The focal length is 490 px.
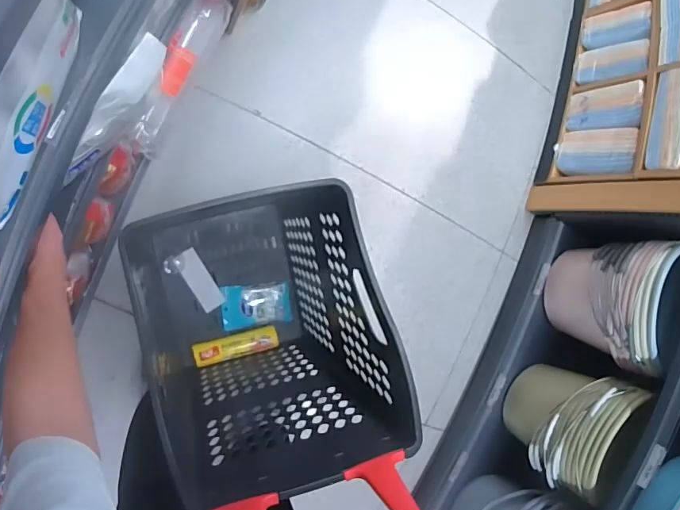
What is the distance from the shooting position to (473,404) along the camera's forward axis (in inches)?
57.80

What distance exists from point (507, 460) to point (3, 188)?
1.50m

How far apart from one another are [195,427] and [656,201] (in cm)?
121.0

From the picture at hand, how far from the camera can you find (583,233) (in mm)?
1354

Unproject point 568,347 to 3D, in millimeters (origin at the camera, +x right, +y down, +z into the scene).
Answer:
(697, 273, 1356)

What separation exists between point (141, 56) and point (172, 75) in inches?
18.34

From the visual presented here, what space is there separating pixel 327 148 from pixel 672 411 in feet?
3.69

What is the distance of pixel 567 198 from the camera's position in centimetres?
138.4

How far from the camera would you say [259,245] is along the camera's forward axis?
1.21 m

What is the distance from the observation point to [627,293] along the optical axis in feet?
3.59

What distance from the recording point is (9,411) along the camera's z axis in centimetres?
31.8

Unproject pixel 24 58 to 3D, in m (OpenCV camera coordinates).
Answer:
(-0.273, -0.178, 0.342)

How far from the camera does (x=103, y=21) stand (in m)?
0.46

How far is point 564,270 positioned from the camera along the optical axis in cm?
138.8

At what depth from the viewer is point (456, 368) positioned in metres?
1.54

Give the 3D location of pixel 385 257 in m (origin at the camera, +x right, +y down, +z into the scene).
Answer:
(0.131, 0.007, 1.418)
